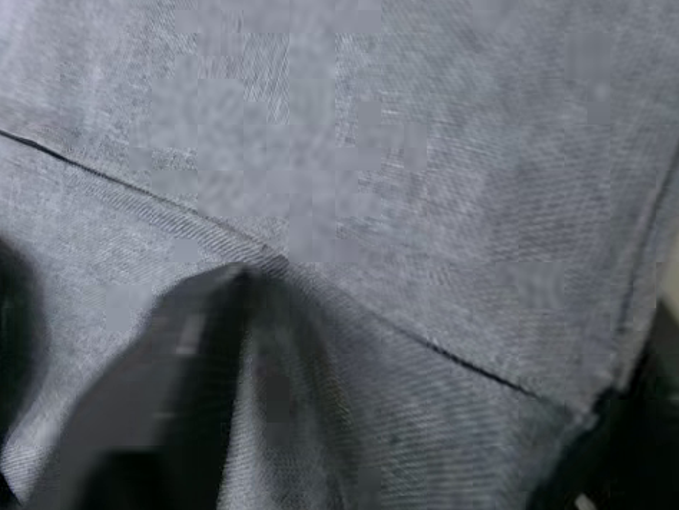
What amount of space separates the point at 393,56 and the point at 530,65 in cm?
2.2

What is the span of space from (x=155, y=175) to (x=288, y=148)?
35 millimetres

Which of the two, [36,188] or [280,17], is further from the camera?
[36,188]

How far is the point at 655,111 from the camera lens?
0.217 ft

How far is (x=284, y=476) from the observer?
0.090 meters

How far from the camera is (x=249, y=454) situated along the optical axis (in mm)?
94

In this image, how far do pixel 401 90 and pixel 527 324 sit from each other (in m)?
0.041

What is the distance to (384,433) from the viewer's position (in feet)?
0.252

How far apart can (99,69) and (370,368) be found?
0.345ft

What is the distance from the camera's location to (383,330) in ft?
0.253

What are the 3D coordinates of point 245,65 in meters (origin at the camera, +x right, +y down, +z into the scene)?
(-0.018, -0.037, 0.107)

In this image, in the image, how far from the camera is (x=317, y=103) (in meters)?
0.095

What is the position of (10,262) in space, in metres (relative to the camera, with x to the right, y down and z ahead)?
(-0.083, 0.002, 0.141)

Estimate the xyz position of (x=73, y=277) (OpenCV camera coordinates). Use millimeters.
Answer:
(-59, 5, 124)

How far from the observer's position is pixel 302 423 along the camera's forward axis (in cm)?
8.8

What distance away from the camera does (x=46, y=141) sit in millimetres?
139

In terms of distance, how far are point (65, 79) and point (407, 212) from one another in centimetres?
11.1

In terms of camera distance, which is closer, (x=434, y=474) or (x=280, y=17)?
(x=434, y=474)

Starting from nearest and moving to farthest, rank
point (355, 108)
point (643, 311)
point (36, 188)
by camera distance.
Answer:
point (643, 311) → point (355, 108) → point (36, 188)

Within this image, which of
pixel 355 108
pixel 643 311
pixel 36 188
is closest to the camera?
pixel 643 311

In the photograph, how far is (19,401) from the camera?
128 millimetres

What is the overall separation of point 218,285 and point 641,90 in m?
0.062
